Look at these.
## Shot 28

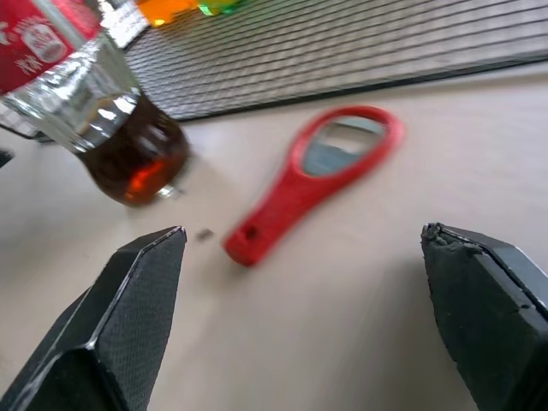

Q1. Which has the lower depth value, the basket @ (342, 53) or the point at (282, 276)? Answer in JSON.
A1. {"result": "point at (282, 276)"}

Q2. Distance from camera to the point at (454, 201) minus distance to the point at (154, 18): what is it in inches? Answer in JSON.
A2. {"result_in": -10.7}

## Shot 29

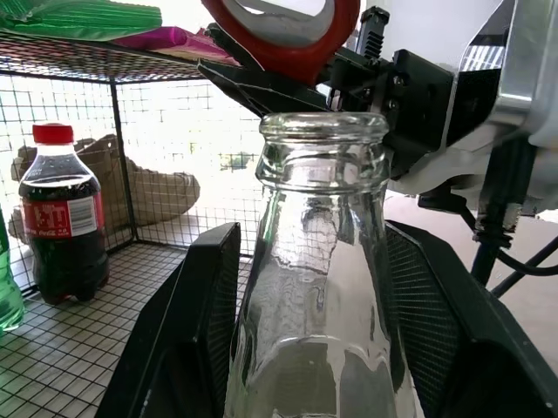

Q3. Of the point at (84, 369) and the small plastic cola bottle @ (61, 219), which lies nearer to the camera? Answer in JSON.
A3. {"result": "point at (84, 369)"}

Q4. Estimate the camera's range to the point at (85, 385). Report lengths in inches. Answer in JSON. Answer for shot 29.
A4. {"result_in": 8.7}

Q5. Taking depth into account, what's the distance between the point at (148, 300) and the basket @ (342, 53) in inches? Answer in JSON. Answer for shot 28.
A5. {"result_in": 6.4}

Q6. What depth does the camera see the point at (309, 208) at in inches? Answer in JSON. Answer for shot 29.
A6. {"result_in": 3.1}

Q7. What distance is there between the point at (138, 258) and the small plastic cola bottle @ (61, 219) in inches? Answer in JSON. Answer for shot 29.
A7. {"result_in": 5.0}

